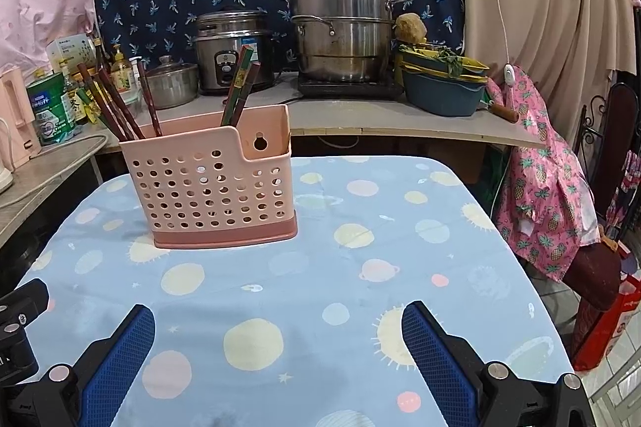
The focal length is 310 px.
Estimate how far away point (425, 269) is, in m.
0.299
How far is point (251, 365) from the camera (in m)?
0.236
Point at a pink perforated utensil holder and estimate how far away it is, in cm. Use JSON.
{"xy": [212, 186], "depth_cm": 31.9}
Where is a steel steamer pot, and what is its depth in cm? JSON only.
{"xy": [341, 6], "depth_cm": 59.3}
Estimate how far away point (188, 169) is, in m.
0.307
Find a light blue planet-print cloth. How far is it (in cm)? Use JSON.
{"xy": [278, 406], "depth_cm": 20.5}
